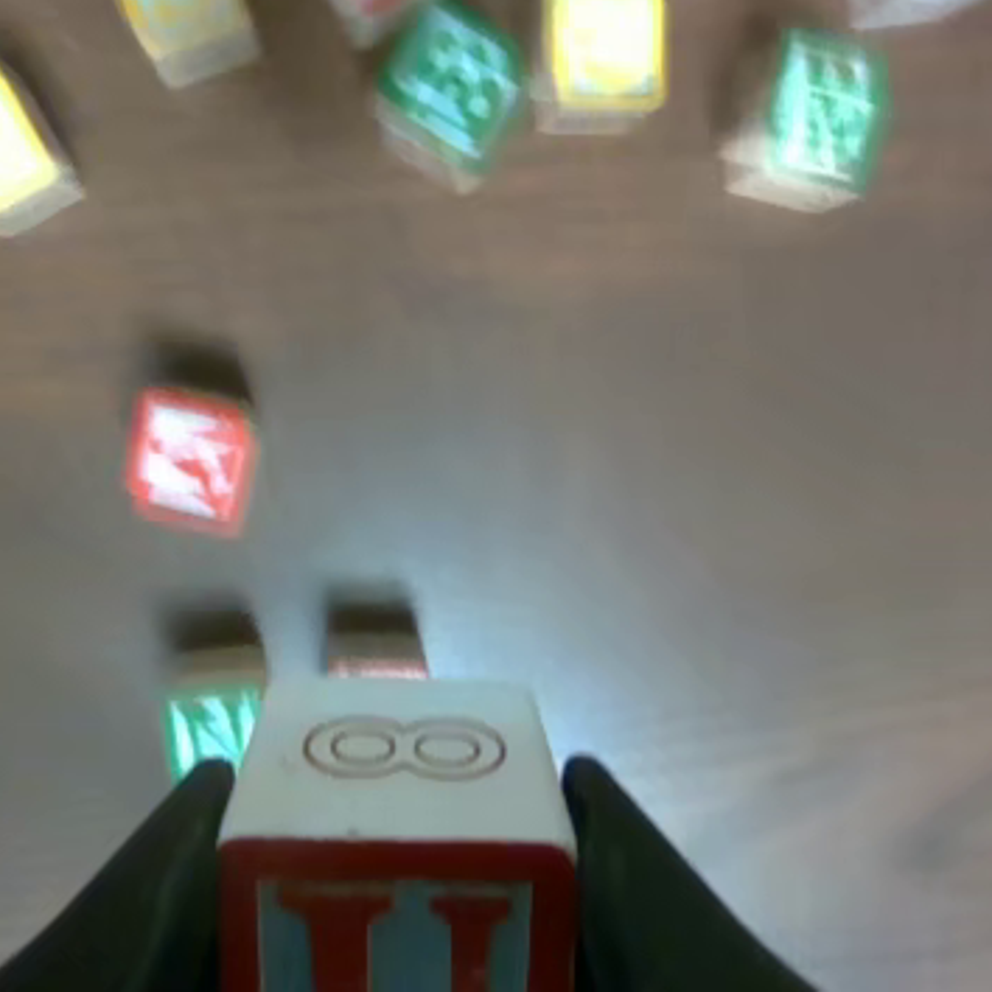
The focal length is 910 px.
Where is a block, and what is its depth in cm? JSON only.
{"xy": [393, 839], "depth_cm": 7.2}
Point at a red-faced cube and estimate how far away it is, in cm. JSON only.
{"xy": [189, 477], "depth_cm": 25.5}
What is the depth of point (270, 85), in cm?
26.6
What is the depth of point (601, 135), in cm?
27.3
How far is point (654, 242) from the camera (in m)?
0.280
